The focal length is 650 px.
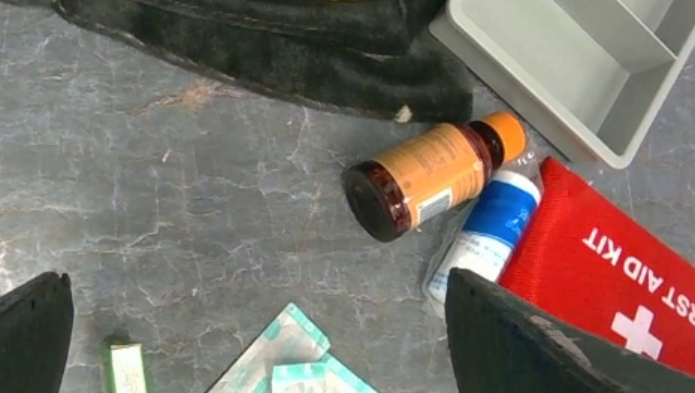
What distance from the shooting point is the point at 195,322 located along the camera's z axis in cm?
32.6

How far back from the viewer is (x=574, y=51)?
0.432 m

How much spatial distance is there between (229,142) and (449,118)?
13.0cm

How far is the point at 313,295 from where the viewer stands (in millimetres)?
352

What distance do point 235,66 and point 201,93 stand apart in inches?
0.92

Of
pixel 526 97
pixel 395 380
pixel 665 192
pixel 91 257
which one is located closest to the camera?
pixel 91 257

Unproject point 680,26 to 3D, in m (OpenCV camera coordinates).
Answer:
(0.210, -0.108, 0.440)

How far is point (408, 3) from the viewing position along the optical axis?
1.238 ft

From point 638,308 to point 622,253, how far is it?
3.4 cm

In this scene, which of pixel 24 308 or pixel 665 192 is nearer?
pixel 24 308

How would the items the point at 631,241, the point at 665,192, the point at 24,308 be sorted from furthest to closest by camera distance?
the point at 665,192 → the point at 631,241 → the point at 24,308

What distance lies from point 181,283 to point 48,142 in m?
0.098

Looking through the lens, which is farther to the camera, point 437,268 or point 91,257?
point 437,268

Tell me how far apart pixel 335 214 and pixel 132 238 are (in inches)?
4.40

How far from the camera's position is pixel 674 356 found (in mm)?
409

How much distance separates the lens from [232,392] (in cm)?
32.7

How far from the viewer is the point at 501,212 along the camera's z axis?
0.370m

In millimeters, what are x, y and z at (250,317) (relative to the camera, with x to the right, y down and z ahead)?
(-52, 64, 337)

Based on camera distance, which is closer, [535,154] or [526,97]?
[526,97]

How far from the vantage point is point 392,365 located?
14.39 inches

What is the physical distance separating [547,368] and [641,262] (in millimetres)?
349

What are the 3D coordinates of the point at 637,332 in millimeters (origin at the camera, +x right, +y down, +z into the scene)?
(168, 80, 401)

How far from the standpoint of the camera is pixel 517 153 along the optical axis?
376 millimetres
